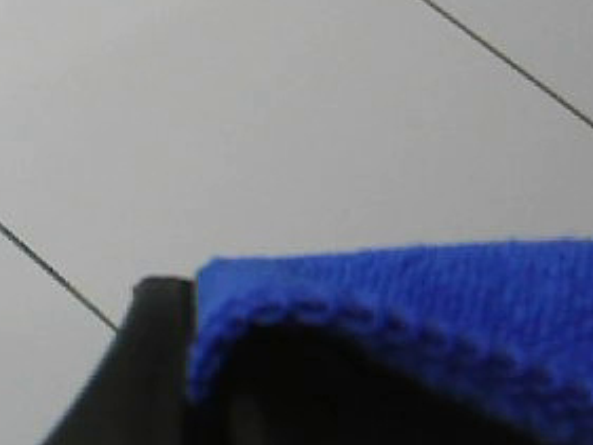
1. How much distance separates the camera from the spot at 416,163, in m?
0.92
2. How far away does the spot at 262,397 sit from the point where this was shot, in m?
0.09
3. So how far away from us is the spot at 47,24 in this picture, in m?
0.91
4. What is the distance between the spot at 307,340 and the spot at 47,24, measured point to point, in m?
0.85
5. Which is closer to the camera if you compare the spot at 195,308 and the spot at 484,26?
spot at 195,308
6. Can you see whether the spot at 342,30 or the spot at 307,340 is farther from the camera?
spot at 342,30
